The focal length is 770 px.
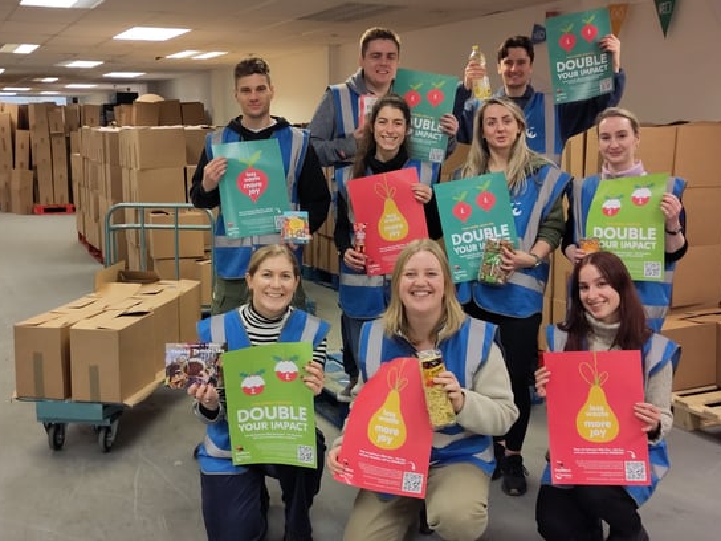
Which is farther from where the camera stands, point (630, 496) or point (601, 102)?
point (601, 102)

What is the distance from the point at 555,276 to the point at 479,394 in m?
2.44

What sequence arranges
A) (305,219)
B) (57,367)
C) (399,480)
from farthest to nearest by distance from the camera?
(57,367) > (305,219) > (399,480)

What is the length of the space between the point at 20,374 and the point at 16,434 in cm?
52

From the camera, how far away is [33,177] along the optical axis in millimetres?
13129

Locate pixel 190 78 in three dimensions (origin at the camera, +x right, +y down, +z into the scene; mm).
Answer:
(-3525, -3964, 15735)

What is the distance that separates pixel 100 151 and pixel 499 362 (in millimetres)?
5965

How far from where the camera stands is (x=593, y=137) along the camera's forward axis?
4344 mm

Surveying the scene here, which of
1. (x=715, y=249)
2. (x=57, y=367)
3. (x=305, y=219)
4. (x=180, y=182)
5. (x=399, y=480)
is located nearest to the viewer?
(x=399, y=480)

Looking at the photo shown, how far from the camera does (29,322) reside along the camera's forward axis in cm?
327

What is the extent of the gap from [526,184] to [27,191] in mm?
12015

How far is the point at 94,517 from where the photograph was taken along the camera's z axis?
2.80 meters

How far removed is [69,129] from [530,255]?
40.0 ft

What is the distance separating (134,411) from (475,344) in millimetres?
2225

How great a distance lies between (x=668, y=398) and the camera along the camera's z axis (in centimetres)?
242

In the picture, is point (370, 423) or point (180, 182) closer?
point (370, 423)

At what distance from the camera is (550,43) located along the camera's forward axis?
3146 mm

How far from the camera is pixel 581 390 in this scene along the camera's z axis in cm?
234

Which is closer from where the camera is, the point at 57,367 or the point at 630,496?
the point at 630,496

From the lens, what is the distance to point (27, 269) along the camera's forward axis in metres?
7.65

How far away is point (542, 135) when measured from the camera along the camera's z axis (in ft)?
11.8

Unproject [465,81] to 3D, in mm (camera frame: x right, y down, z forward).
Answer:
(449, -806, 3283)

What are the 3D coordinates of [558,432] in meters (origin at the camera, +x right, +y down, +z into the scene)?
(0.60, 0.49, 2.35)
